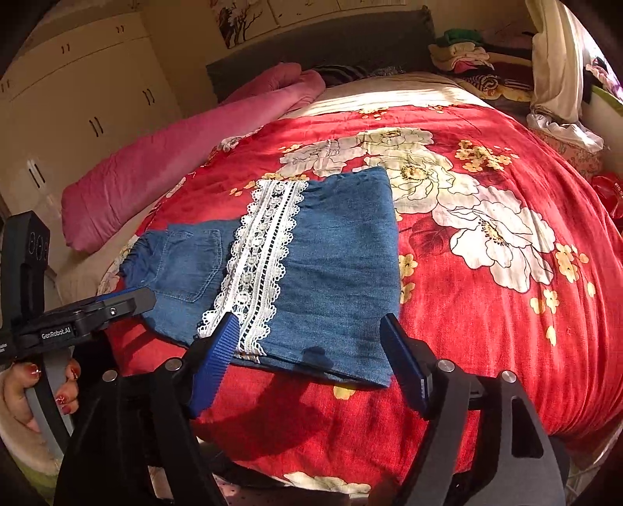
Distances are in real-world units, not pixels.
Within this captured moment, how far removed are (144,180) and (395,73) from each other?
1.728 m

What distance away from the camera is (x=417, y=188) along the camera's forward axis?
0.263 metres

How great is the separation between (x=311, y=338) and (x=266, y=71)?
63.37 inches

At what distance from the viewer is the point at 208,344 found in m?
0.089

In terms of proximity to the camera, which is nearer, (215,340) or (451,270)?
(215,340)

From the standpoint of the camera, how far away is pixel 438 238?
0.203 meters

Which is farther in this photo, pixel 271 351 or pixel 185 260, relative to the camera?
pixel 185 260

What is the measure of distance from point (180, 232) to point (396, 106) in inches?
25.52

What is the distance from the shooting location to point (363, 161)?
342mm

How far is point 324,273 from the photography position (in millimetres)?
195

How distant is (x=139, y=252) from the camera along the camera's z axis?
26.7cm

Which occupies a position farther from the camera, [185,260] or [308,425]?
[185,260]

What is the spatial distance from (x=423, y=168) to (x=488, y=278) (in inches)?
7.74

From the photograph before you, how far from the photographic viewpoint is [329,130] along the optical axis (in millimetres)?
508

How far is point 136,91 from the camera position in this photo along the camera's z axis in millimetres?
1610

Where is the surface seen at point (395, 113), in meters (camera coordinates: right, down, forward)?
(0.217, -0.359, 0.498)

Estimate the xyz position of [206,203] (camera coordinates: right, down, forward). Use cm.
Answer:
(-19.6, -9.9, 41.5)

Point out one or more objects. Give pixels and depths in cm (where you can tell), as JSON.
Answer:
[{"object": "pants", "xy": [343, 265], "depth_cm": 19.4}, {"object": "rolled pink blanket", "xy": [187, 156], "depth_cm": 64.2}, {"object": "wardrobe", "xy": [78, 90]}]
